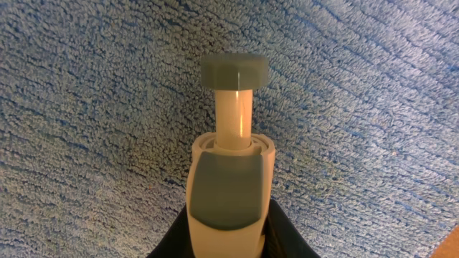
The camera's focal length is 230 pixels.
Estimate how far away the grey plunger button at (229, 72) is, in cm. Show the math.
Physical size ≈ 2.1 cm
Endpoints: (201, 72), (267, 72)
Apparent size = 267 - 201 = 66 px
Depth = focal length × physical size / apparent size = 230 × 2.1 / 66 = 7.3 cm
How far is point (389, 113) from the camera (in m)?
0.107
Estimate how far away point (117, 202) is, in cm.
11.5
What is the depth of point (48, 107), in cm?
10.1
